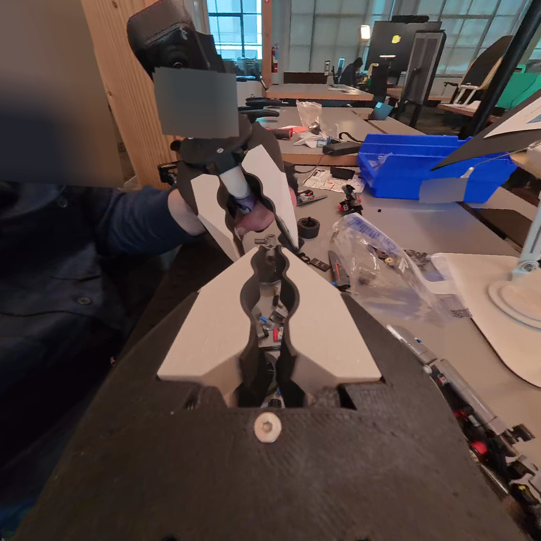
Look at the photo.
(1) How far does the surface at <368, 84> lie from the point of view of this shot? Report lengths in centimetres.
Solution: I'd say 436.5 centimetres.
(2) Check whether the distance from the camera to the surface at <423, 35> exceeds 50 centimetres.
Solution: Yes
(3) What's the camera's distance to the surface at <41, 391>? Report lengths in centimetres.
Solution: The surface at <41, 391> sits about 25.3 centimetres away.
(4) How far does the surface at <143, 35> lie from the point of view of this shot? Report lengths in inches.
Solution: Roughly 5.7 inches from the viewpoint.
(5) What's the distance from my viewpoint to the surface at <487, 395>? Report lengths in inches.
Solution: 9.0 inches from the camera.
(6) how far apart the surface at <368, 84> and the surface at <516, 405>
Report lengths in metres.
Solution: They're about 5.794 metres apart.
